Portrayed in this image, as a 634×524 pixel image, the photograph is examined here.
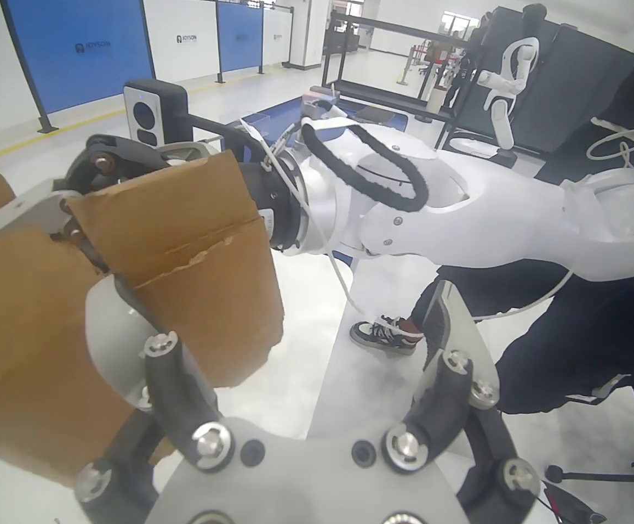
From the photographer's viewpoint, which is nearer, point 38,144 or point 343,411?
point 343,411

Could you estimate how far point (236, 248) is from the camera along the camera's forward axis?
0.407ft

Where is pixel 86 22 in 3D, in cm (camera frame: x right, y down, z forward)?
(-222.6, -231.7, 226.4)

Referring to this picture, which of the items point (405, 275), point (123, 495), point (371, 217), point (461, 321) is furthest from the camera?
point (405, 275)

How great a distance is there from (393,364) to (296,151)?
1165 millimetres

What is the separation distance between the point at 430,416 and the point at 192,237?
10.7cm

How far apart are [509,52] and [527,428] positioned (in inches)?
110.78

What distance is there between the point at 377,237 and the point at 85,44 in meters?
3.813

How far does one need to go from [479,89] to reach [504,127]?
444mm

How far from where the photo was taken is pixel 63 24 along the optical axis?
209.8 cm

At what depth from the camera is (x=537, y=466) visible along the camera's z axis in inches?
35.41

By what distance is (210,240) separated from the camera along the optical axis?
4.57 inches

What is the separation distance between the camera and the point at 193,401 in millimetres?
67

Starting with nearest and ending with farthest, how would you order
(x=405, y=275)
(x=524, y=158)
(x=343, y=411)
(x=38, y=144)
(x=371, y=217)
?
1. (x=371, y=217)
2. (x=343, y=411)
3. (x=405, y=275)
4. (x=38, y=144)
5. (x=524, y=158)

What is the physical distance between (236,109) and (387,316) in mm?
3316

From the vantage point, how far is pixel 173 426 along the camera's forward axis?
6.2 centimetres

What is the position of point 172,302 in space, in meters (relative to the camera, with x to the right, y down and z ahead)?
(-0.063, 0.017, 0.111)

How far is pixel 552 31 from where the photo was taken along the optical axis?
8.345 ft

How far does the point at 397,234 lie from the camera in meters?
0.194

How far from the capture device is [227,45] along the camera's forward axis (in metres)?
3.982

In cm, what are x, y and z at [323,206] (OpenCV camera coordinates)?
(0.4, -3.4, 16.2)

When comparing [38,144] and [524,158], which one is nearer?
[38,144]

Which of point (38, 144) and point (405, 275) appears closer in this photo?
point (405, 275)
